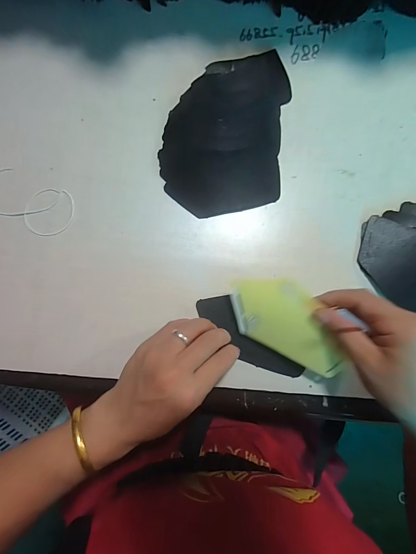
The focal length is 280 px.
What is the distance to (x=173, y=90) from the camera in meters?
0.338

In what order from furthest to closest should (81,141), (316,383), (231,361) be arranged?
1. (81,141)
2. (316,383)
3. (231,361)

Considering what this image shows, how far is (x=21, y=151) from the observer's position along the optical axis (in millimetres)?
327

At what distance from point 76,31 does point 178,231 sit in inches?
11.32

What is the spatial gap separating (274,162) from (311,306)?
17.3 centimetres

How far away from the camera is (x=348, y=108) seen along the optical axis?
340 mm

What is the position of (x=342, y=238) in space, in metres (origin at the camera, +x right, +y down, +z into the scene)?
(0.157, -0.045, 0.322)

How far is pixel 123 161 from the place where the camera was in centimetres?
32.9

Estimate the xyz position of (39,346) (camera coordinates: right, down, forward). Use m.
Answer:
(-0.185, 0.077, 0.303)

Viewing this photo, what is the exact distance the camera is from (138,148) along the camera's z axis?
12.98 inches

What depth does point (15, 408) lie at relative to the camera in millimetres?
1015

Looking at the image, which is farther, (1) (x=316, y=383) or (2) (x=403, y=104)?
(2) (x=403, y=104)

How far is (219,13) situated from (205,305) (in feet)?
1.222

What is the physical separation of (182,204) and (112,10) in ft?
0.885

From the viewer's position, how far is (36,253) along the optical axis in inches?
12.39

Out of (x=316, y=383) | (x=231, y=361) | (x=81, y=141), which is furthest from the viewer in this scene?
(x=81, y=141)

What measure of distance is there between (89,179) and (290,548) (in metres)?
0.366

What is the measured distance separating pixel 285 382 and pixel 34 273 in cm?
30.6

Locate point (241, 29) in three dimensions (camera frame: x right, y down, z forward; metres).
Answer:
(0.042, -0.316, 0.351)

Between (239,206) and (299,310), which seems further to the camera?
(239,206)

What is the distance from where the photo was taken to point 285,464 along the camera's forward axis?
0.331m

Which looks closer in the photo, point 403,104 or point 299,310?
point 299,310

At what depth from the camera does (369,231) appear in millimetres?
317
